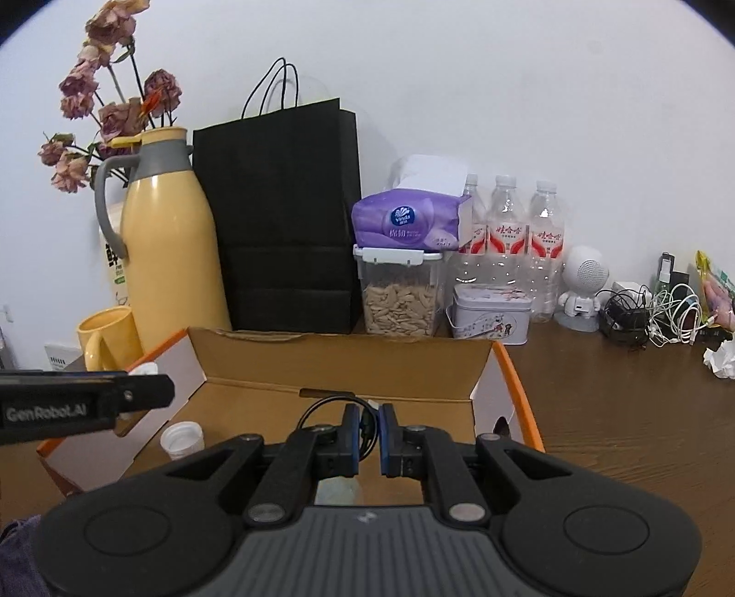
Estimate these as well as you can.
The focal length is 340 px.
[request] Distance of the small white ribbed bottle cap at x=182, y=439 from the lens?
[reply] 0.253 meters
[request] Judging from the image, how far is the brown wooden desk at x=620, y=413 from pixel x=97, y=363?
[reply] 0.604 meters
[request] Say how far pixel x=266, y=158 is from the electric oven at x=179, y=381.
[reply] I can't see the electric oven here.
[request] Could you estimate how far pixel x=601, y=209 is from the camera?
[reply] 0.451 meters
